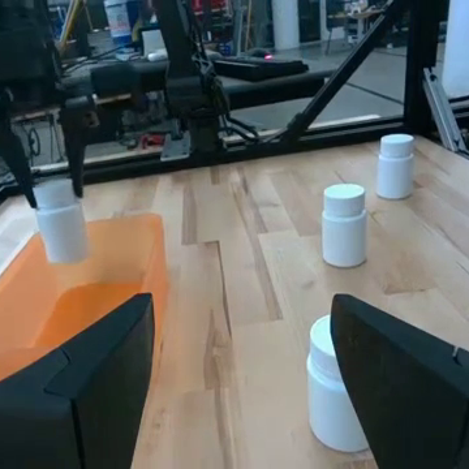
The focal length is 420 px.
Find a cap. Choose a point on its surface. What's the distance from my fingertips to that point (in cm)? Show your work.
Where the fingertips would meet: pixel (244, 312), depth ≈ 11.0 cm
Cap: pixel (54, 197), depth ≈ 35.0 cm
Ahead = object depth - fingertip depth = 35.0 - 11.0 = 24.0 cm
Right of the fingertips ≈ -13.6 cm
Down from the fingertips ≈ -5.4 cm
Straight-line distance = sqrt(ahead^2 + right^2 + down^2) = sqrt(24.0^2 + (-13.6)^2 + (-5.4)^2) = 28.1 cm
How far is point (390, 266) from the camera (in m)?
0.366
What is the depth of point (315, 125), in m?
0.731
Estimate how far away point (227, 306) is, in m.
0.350
